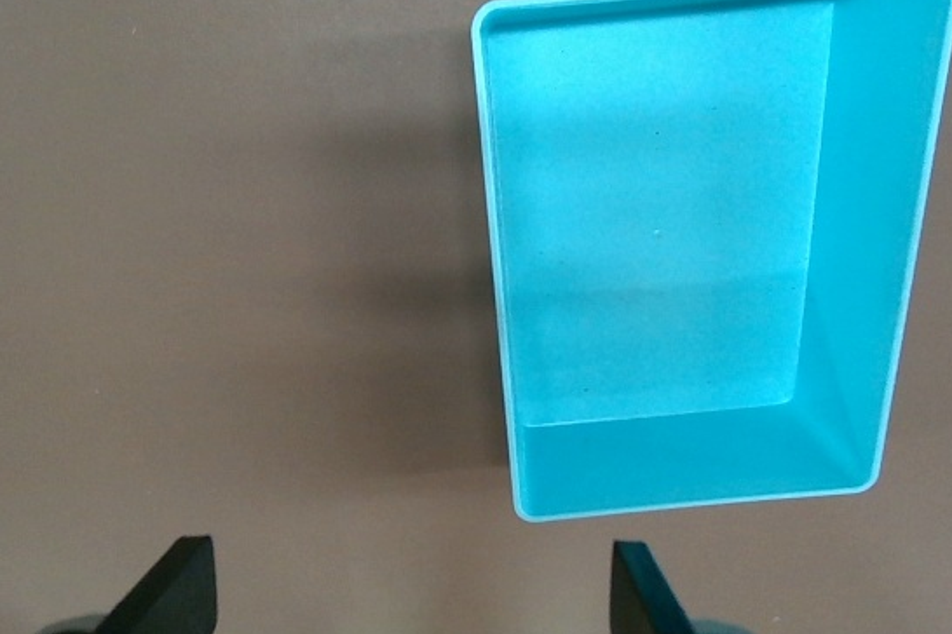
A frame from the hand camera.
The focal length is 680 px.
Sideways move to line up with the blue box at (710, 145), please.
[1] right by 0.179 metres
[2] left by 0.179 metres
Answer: 1
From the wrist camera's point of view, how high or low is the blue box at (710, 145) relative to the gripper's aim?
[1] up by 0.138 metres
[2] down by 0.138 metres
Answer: 1
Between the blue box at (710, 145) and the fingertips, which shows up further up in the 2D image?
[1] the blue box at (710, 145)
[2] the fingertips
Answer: 1
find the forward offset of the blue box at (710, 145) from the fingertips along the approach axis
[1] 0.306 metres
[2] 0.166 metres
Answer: 1
